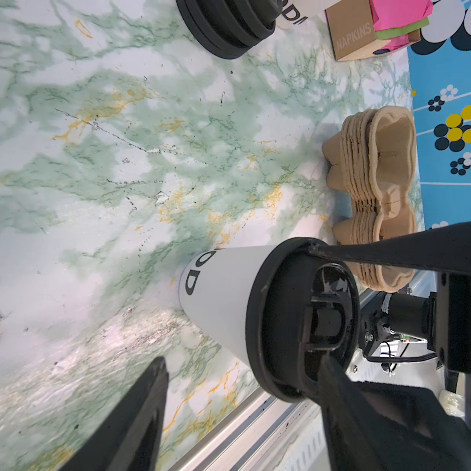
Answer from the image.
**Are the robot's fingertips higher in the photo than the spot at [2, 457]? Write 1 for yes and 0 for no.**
1

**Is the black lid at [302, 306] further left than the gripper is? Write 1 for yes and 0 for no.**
0

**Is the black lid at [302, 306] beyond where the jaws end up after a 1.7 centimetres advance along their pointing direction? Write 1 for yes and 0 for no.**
1

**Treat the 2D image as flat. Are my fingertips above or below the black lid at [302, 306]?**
below

